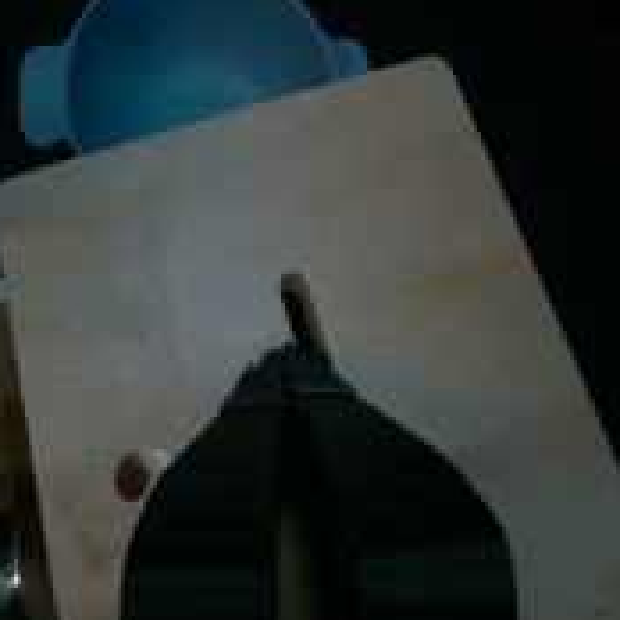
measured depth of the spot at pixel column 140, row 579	6.9 cm
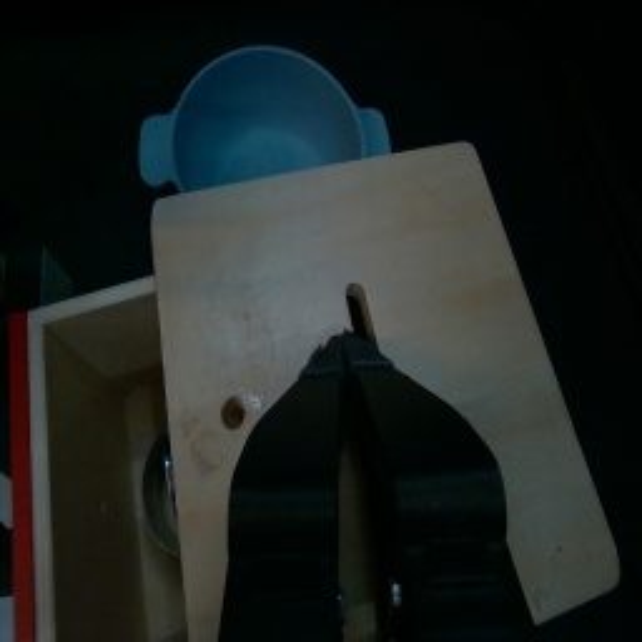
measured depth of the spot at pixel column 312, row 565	7.0 cm
